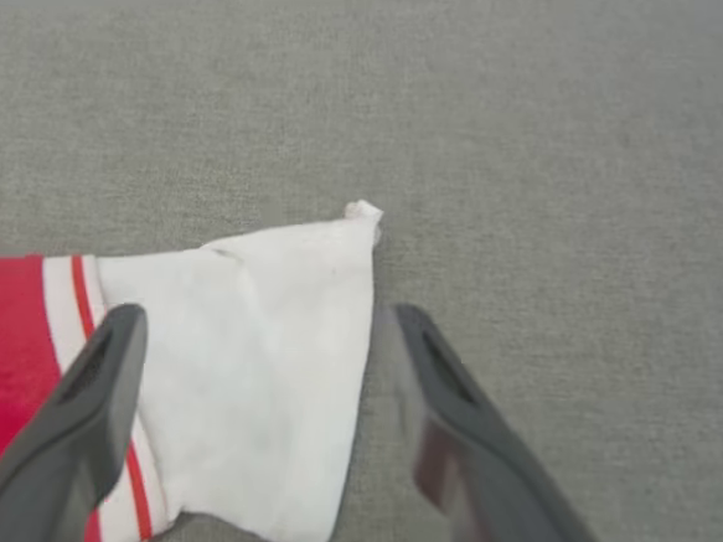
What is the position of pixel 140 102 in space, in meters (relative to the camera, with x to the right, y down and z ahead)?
(-0.100, -0.077, 0.265)

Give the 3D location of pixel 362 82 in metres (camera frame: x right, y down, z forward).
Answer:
(0.000, -0.088, 0.290)

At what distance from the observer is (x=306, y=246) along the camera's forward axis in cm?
21.1

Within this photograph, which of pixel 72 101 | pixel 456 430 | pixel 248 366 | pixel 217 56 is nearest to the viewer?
pixel 456 430

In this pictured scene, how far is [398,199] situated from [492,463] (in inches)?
7.05

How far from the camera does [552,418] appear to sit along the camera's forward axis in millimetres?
210

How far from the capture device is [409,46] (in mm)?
310

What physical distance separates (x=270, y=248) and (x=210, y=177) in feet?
0.184

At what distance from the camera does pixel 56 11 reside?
30.4cm

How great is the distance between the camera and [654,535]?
0.196m

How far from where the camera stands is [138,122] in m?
0.259

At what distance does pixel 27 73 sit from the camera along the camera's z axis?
0.271m

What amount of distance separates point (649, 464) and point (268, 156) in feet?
0.583

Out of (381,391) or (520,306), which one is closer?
(381,391)

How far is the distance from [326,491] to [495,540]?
0.121 metres

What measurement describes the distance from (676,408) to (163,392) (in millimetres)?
171

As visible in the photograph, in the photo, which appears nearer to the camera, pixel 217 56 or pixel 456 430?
pixel 456 430

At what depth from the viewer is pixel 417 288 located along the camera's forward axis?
229 mm

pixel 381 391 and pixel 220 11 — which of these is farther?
pixel 220 11

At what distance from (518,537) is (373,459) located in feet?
0.414

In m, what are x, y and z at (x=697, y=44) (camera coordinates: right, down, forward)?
(0.172, -0.117, 0.343)

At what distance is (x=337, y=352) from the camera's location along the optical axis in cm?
20.1

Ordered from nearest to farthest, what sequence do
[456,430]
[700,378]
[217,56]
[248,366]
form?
[456,430] < [248,366] < [700,378] < [217,56]
